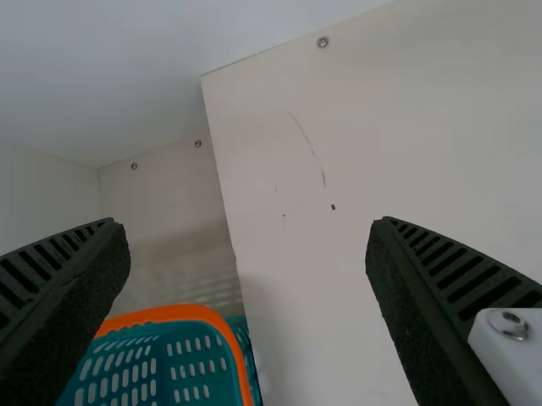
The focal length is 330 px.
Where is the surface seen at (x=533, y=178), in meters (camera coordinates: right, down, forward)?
(0.264, -0.019, 0.328)

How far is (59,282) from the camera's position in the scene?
8.0 centimetres

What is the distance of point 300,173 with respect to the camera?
15.58 inches

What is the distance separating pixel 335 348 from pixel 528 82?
0.35 m

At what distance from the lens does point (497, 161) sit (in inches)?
13.39

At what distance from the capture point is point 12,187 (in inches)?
19.24

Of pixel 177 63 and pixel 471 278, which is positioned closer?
pixel 471 278

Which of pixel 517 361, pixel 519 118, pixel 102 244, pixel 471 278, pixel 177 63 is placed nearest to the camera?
pixel 517 361

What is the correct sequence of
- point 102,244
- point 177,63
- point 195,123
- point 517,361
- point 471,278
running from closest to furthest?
point 517,361, point 471,278, point 102,244, point 177,63, point 195,123

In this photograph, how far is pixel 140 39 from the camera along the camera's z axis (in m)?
0.37

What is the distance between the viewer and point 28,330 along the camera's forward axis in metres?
0.07

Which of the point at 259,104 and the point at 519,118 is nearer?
the point at 519,118

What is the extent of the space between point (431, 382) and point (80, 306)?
85mm

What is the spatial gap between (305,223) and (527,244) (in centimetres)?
22.1

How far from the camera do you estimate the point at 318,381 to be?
1.136ft

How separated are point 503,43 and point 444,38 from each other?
0.198 feet

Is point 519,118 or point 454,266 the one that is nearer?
point 454,266

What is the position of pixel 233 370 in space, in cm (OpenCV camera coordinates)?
(-3.6, 16.4, 31.0)

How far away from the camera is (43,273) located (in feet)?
0.27

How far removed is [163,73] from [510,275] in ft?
1.48

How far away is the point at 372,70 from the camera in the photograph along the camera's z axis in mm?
395

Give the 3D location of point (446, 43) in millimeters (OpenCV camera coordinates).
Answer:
(203, -178, 377)

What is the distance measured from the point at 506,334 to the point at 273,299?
33.1cm
